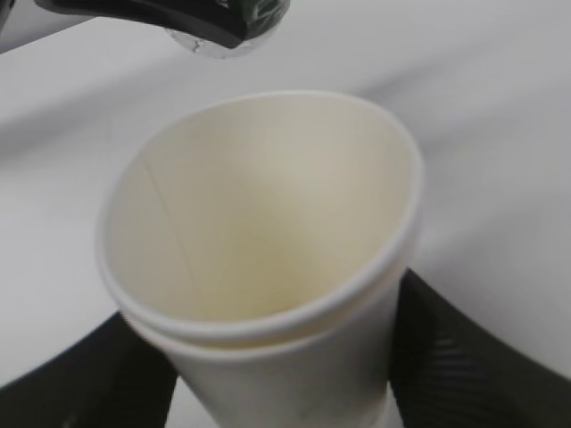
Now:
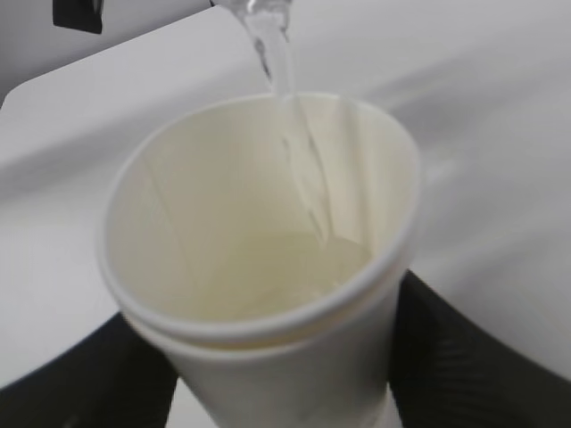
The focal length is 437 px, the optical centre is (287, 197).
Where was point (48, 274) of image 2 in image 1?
out of view
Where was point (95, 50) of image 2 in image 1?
[48, 29]
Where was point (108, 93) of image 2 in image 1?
[62, 70]
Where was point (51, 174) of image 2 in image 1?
[2, 150]
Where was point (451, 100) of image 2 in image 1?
[399, 70]
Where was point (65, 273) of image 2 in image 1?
[16, 243]
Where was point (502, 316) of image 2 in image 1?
[438, 260]
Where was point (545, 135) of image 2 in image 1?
[484, 100]
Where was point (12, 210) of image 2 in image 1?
out of view
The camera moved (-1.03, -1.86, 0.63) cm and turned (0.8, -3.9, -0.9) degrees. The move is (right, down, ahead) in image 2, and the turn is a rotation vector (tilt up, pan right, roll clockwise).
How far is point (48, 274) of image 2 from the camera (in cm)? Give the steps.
In image 1: out of view, so can't triangulate
Estimated depth: about 29.9 cm
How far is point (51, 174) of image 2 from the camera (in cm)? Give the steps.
In image 1: (2, 150)
Lens distortion: small
Without the rotation = (2, 150) rotated by (-0.8, 3.9, 0.9) degrees = (44, 154)
Parallax in y = 154 - 174 = -20 px
Pixels from centre = 154 - 197 = -43 px
Depth = (focal length * move down - pixels from centre * move ahead) / parallax = (437 * (-1.86) - (-43) * 0.63) / (-20) = (-812.82 - (-27.09)) / (-20) = -785.73 / (-20) = 39.3 cm
